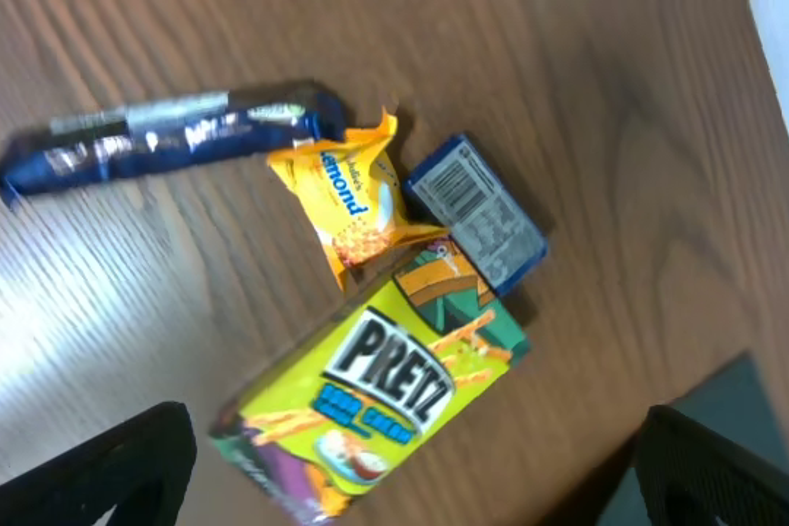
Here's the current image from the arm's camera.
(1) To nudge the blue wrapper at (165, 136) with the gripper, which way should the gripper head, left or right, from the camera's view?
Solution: Left
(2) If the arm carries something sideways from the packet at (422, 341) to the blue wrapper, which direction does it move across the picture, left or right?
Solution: Left
